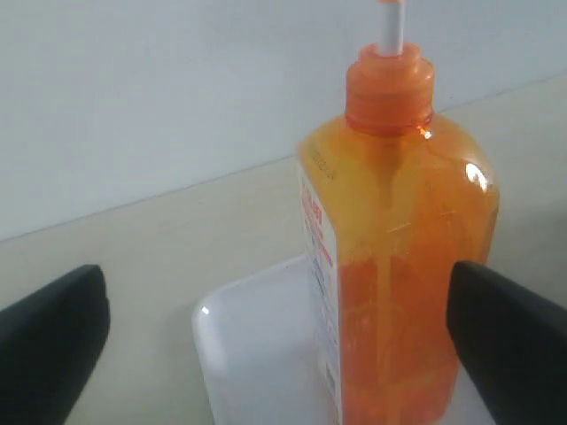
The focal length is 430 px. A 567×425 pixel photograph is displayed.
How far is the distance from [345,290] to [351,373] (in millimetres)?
65

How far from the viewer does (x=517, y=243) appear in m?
0.411

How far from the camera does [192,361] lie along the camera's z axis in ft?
1.177

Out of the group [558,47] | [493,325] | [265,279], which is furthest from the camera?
[558,47]

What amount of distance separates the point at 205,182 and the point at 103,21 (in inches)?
8.67

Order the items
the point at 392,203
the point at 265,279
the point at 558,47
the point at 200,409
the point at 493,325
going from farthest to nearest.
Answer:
the point at 558,47 → the point at 265,279 → the point at 200,409 → the point at 392,203 → the point at 493,325

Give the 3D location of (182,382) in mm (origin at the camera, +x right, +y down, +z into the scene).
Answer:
(-78, 149, 345)

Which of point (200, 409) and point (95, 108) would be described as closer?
point (200, 409)

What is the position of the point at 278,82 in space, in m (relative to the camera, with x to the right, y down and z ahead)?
(-0.004, -0.129, 0.513)

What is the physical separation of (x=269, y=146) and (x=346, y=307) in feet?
1.205

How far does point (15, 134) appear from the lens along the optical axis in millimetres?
451

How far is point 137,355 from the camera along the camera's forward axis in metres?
0.371

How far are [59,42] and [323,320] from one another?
1.182 ft

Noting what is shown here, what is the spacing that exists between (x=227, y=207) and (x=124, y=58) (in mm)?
195

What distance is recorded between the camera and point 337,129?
7.75 inches

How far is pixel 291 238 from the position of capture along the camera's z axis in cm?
46.0

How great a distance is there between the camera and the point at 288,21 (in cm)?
47.8

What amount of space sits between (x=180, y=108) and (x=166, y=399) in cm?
29.8

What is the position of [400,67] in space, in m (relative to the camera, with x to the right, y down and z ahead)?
(0.046, -0.048, 0.168)

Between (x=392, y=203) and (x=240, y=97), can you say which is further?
(x=240, y=97)

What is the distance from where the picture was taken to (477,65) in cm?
59.3

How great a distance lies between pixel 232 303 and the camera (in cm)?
39.8
